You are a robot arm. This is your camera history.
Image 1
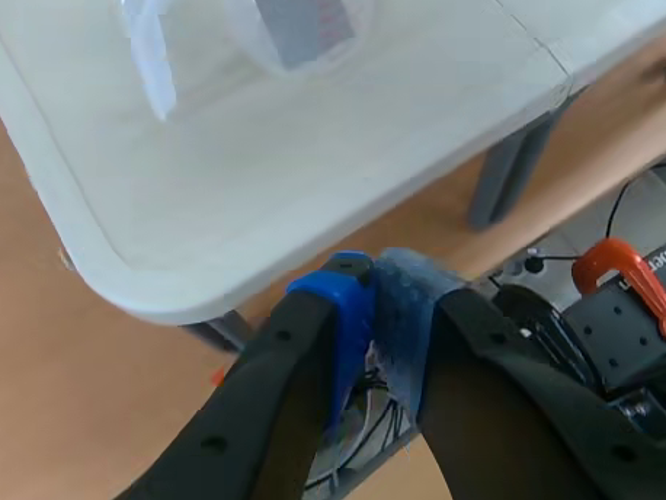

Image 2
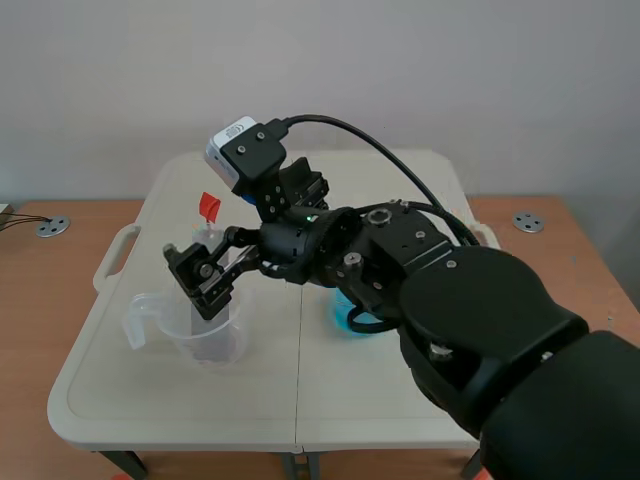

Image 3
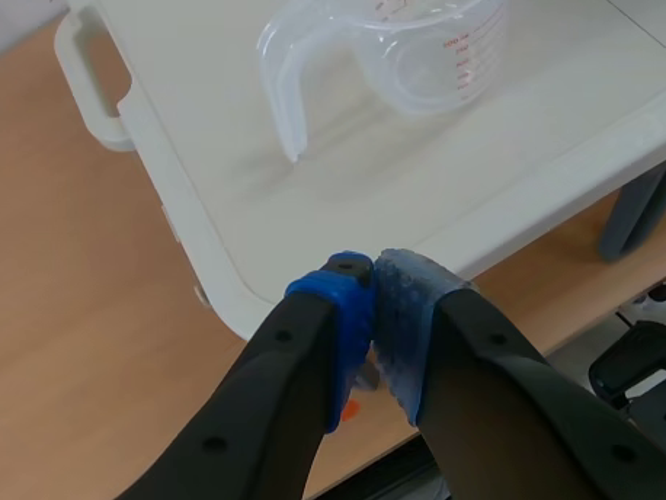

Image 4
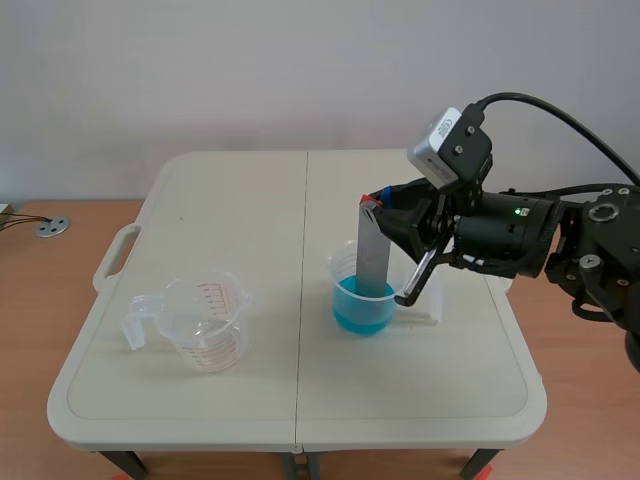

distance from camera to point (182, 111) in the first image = 0.319 meters
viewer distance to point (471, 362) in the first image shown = 0.090 meters
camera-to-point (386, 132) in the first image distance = 0.304 meters
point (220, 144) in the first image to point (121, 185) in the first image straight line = 0.057 meters
